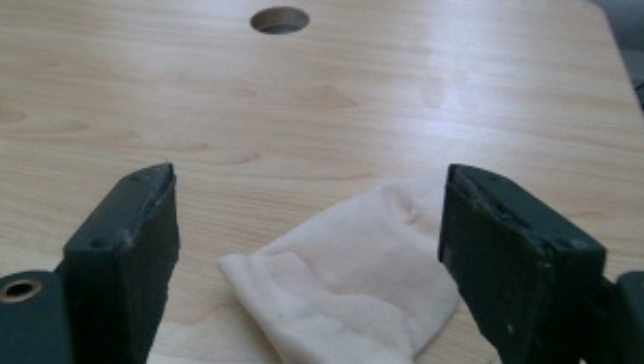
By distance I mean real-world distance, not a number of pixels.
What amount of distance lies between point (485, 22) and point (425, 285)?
0.836ft

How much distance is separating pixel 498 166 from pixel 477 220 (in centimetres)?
19.1

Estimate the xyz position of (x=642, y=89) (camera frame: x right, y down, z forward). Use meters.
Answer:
(0.915, -0.268, 1.435)

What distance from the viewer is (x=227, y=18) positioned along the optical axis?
1.274ft

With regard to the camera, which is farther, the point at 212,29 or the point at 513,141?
the point at 212,29

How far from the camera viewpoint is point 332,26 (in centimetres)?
37.8

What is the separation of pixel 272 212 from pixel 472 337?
107 mm

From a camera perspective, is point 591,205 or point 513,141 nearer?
point 591,205

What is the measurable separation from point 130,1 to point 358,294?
1.170ft

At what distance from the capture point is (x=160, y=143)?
0.277 metres

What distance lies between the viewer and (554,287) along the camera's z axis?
0.071 m

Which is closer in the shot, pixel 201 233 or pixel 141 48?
pixel 201 233

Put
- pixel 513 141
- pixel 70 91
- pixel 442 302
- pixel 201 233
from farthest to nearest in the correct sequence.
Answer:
pixel 70 91 > pixel 513 141 > pixel 201 233 > pixel 442 302

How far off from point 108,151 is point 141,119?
0.108 feet

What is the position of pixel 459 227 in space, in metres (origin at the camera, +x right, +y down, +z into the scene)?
(0.027, 0.009, 0.095)

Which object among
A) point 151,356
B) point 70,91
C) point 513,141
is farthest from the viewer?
point 70,91

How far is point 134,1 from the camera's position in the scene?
0.414 metres

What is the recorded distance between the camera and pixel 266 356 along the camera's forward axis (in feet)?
0.618

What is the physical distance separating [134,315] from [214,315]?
13.7 centimetres

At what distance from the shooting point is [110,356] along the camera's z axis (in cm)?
6.8

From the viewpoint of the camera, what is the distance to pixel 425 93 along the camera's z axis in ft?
1.029

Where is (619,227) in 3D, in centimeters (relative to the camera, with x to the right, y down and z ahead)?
(14.1, 2.1, 23.9)

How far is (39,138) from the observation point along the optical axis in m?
0.279
